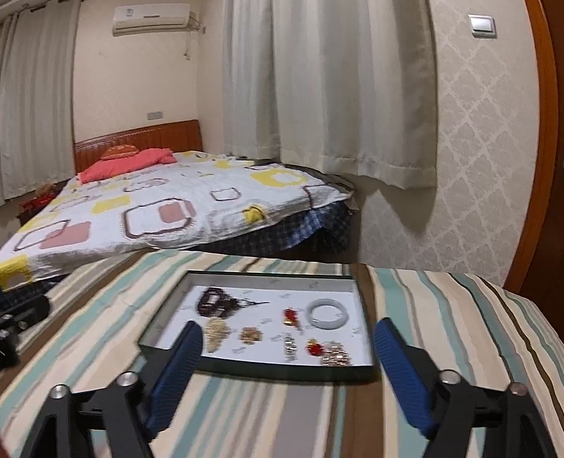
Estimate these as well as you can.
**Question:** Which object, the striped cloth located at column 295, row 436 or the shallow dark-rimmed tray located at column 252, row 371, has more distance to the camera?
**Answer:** the shallow dark-rimmed tray

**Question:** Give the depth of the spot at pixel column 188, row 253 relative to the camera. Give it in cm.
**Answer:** 67.3 cm

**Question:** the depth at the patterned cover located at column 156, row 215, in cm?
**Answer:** 84.4 cm

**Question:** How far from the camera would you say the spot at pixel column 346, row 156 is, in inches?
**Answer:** 40.0 in

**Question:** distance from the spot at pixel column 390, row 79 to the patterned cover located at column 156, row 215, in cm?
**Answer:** 89.9 cm

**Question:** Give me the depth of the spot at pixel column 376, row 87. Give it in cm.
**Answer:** 80.1 cm

